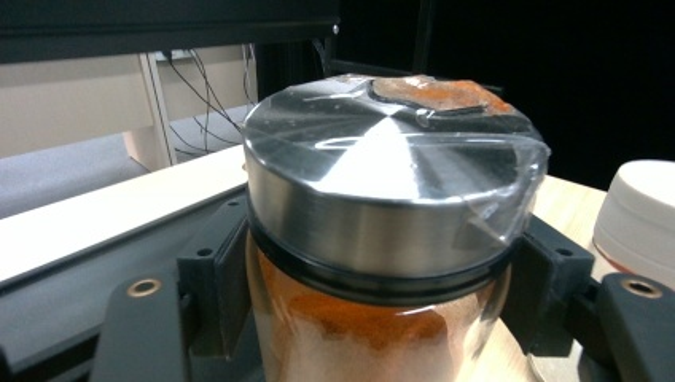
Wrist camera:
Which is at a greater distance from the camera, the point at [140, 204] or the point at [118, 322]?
point at [140, 204]
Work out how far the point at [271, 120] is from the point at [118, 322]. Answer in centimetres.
4.7
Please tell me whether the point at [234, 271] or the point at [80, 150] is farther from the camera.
point at [80, 150]
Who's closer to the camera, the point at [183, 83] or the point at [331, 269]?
point at [331, 269]
